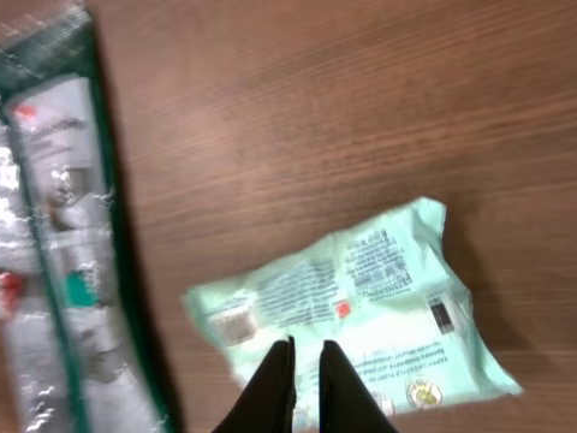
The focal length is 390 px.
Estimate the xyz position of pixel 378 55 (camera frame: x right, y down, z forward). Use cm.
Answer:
(3.8, -6.7, 16.1)

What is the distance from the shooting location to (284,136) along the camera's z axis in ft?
0.61

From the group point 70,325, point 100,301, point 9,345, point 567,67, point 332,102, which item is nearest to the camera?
point 567,67

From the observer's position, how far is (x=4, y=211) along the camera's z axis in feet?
0.88

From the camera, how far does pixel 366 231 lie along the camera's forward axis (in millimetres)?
152

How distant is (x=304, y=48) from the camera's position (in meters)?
0.17

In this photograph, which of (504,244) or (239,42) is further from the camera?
(239,42)

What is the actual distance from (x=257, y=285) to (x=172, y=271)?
72mm

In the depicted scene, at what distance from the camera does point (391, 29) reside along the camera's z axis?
6.20 inches

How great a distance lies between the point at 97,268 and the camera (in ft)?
0.74

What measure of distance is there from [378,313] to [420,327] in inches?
0.66

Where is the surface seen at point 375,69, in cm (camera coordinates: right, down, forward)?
(3.7, -6.2, 16.3)

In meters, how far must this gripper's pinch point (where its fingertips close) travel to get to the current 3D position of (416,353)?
0.07

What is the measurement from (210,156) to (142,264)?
0.08 meters

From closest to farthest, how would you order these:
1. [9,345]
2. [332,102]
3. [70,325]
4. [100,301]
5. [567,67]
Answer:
1. [567,67]
2. [332,102]
3. [100,301]
4. [70,325]
5. [9,345]

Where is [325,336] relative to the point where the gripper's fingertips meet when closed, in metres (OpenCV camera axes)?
(0.011, 0.016, 0.070)

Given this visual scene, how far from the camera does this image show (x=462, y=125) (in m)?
0.15

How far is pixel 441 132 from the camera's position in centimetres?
15.4

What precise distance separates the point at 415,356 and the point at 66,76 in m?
0.24

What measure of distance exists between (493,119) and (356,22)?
0.228 feet

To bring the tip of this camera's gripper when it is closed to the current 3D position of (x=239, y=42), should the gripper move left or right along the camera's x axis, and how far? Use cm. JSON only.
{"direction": "left", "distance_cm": 2.8}

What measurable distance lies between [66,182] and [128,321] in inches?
3.50

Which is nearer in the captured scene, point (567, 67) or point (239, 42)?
point (567, 67)

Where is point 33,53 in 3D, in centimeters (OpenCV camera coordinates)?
(-15.7, -10.0, 24.5)

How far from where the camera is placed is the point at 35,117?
240 mm

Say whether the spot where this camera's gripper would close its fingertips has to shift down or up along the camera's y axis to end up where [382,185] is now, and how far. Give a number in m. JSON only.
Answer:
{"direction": "up", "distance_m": 0.048}

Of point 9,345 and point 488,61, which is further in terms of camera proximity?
point 9,345
